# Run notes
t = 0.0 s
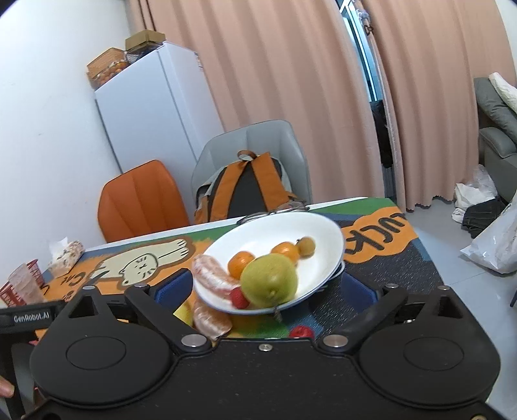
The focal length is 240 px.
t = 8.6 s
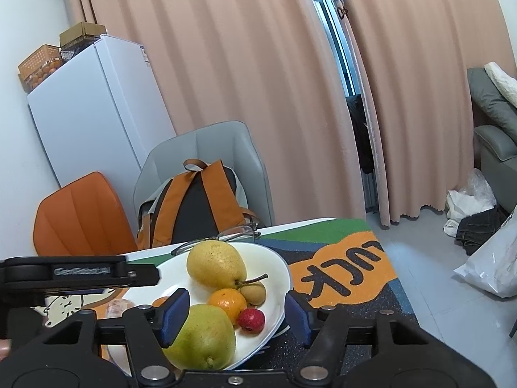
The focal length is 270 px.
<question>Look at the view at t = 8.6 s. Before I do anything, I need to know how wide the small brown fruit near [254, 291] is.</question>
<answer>Around 23 mm, I'd say.</answer>
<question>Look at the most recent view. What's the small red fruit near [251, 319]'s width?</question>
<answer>I'd say 24 mm.</answer>
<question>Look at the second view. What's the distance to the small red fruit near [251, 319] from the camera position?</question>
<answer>I'd estimate 233 mm.</answer>
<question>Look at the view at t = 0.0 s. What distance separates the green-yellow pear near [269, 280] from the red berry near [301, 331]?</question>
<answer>They're about 60 mm apart.</answer>
